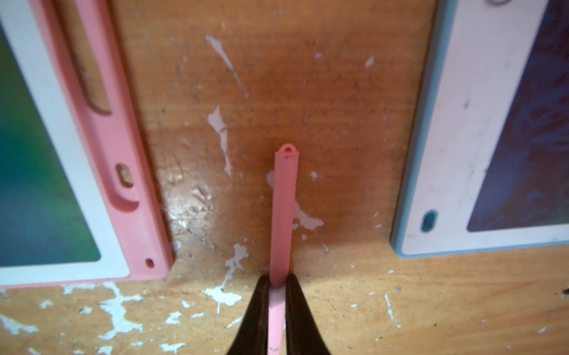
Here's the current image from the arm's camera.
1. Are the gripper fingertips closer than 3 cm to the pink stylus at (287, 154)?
no
